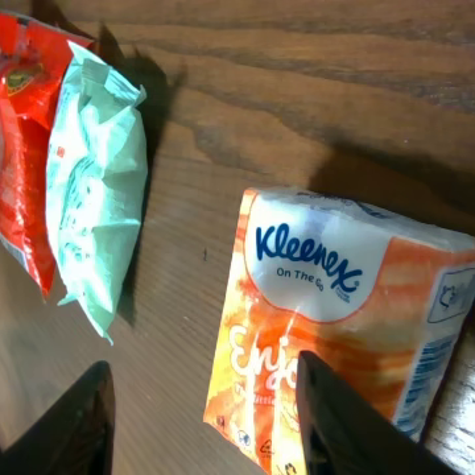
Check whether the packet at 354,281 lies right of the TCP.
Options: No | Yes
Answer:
Yes
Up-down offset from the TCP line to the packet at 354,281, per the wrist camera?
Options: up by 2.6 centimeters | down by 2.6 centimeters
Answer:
up by 2.6 centimeters
